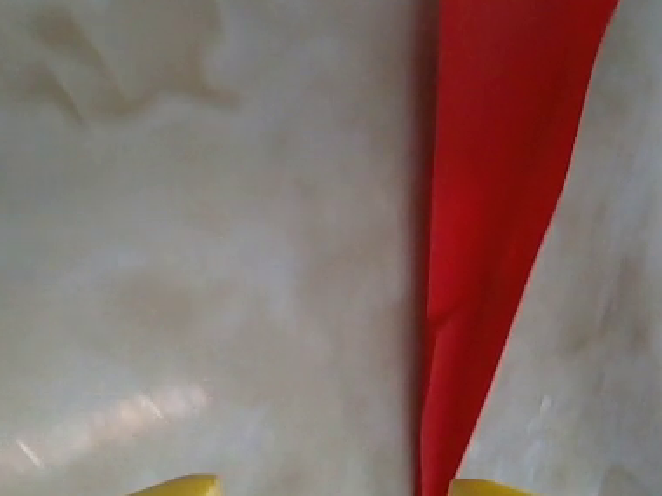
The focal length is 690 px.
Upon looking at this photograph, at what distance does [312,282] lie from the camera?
0.174 metres

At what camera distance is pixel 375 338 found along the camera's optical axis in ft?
0.637

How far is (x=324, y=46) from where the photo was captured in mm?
164

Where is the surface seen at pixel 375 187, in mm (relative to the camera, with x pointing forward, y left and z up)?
(184, -12, 16)

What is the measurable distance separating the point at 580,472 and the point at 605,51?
183 millimetres

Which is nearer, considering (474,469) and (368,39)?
(368,39)

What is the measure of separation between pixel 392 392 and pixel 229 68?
4.21 inches

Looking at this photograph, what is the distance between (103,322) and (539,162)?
156mm

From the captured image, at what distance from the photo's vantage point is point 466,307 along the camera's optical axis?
0.219 metres

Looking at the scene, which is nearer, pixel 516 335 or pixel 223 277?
pixel 223 277

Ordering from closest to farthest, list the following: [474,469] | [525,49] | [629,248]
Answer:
[525,49] → [474,469] → [629,248]

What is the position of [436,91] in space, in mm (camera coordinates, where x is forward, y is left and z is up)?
(194, -30, 44)

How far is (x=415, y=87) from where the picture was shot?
0.617 feet

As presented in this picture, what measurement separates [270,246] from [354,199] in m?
0.029

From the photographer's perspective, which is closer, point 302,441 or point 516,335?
point 302,441

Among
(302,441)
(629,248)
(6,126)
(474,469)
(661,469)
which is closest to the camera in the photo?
(6,126)

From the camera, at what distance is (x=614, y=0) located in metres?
0.239

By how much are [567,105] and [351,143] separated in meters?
0.100

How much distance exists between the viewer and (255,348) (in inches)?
6.46

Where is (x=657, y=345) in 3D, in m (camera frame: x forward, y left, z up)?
(0.346, -0.166, -0.050)

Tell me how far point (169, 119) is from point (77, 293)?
3.9cm

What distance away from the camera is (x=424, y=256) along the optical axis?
203 millimetres

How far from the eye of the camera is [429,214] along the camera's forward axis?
200 millimetres
